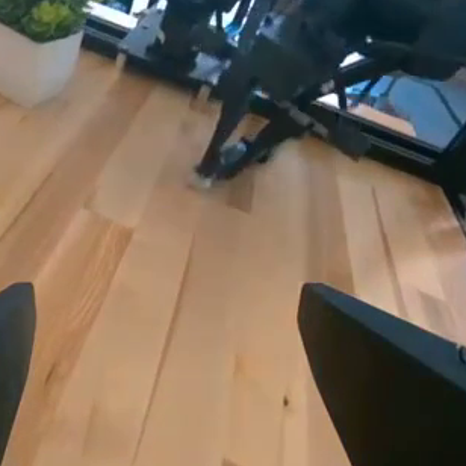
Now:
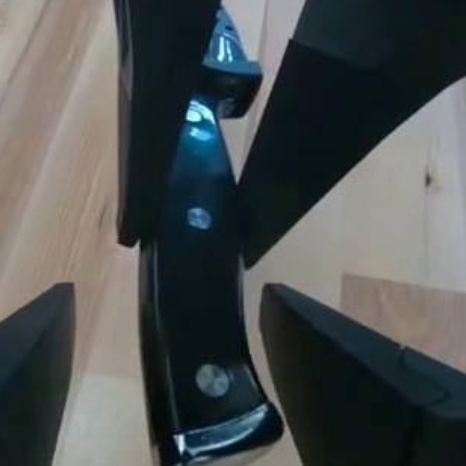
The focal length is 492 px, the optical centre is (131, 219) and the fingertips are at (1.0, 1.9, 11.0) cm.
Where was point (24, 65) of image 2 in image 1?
[8, 238]
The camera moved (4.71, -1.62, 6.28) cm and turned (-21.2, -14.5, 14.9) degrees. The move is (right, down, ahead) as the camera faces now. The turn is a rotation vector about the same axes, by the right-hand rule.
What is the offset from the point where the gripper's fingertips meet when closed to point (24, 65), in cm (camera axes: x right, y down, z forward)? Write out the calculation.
Match in image 1: (8, 238)
Lens distortion: small
Corrected for the turn = (8, 238) rotated by (21.2, 14.5, -14.9) degrees = (117, 69)
Parallax in x = 117 - 24 = 93 px
Pixels from centre = 117 - 131 = -14 px
Depth = (focal length * move right - pixels from centre * move ahead) / parallax = (492 * 4.71 - (-14) * 6.28) / 93 = (2317.32 - (-87.92)) / 93 = 2405.24 / 93 = 25.9 cm
Right of the camera = (x - centre x) * depth / focal length = (24 - 131) * 25.9 / 492 = -5.6 cm
Down from the camera = (y - centre y) * depth / focal length = (65 - 219) * 25.9 / 492 = -8.1 cm
Offset = (right, down, depth) - fingertips = (-5.6, -8.1, 25.9) - (1.0, 1.9, 11.0) = (-6.6, -10.0, 14.9) cm
Between the fingers? no
